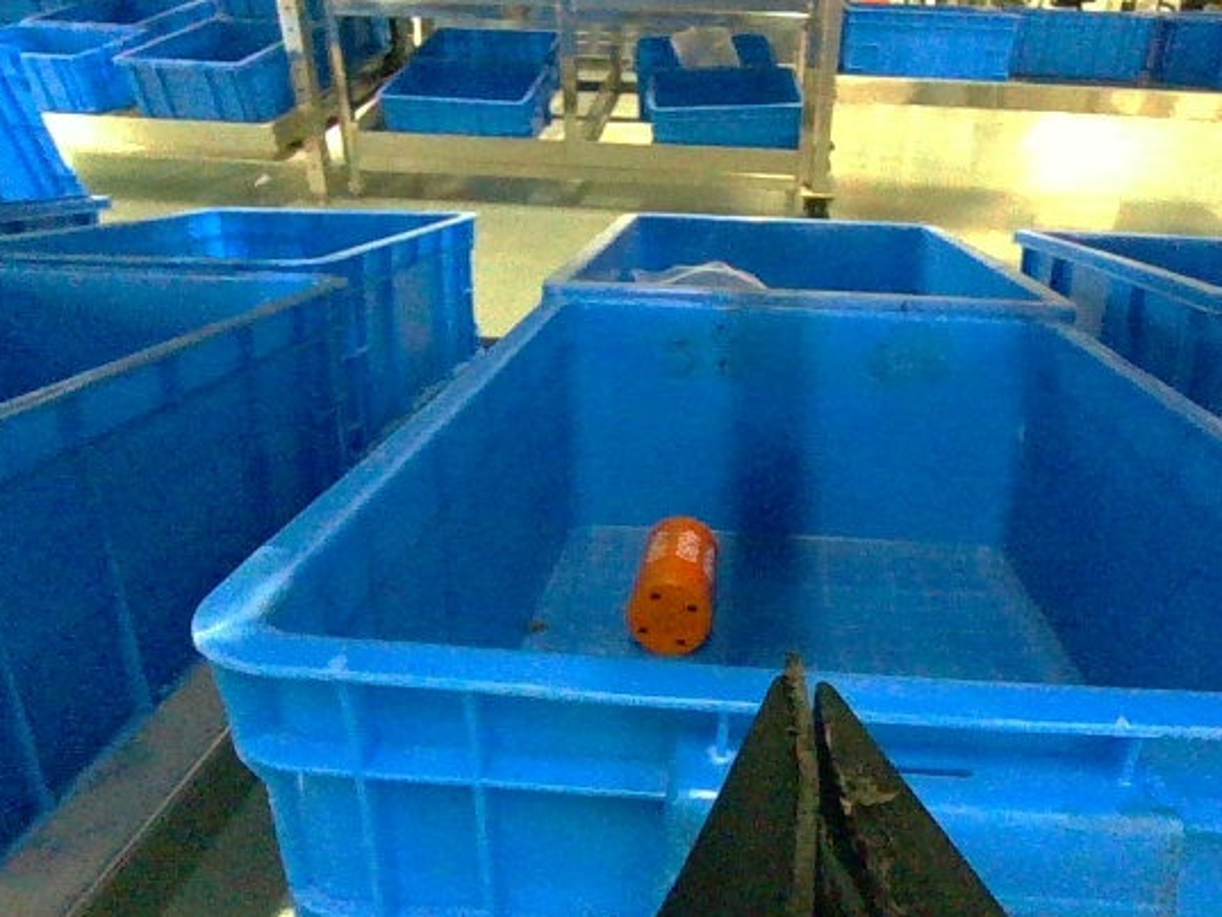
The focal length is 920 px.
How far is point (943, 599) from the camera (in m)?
0.55
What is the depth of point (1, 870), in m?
0.32
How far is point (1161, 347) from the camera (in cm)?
67.7
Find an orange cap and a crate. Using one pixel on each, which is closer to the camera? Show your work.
Orange cap: at (676, 583), depth ≈ 46.6 cm
Crate: at (494, 686), depth ≈ 18.1 cm
Depths: 18.1 < 46.6
Answer: crate
